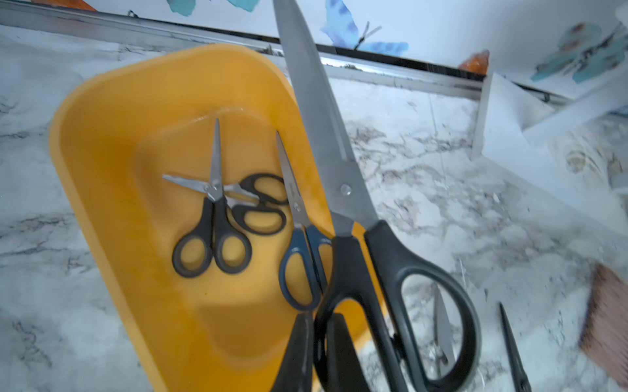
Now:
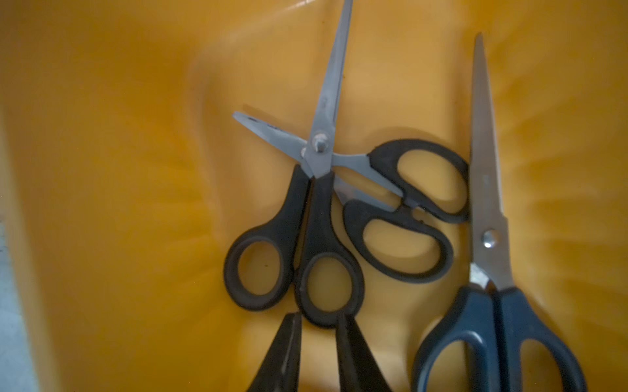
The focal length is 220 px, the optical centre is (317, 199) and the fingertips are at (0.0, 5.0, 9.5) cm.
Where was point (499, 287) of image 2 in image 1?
[306, 226]
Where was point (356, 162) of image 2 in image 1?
[233, 188]
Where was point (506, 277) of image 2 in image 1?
[308, 221]
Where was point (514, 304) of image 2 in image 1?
[312, 231]
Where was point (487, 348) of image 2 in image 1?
[305, 253]
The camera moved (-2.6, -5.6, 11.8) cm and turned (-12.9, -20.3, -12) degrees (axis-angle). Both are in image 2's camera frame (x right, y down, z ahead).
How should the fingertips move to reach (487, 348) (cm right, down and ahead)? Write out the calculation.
Same point in image 1: (305, 253)
Lens distortion: small
Corrected for the turn = (305, 253) rotated by (12.9, 20.3, 12) degrees = (378, 208)
Parallax in y = 208 - 348 = -140 px
Pixels from centre = 208 - 199 = 9 px
Depth = (focal length · move down - pixels from centre · move ahead) / parallax = (220 · (-5.6) - 9 · 11.8) / (-140) = (-1232 - 106.2) / (-140) = -1338.2 / (-140) = 9.6 cm
Right of the camera ≈ 7.4 cm
Down from the camera ≈ 6.0 cm
From the fingertips = (right, down, depth) - fingertips = (7.4, 6.0, 9.6) - (0.0, 5.0, 9.5) = (7.4, 1.0, 0.1) cm
Would the fingertips close on that exact spot? no
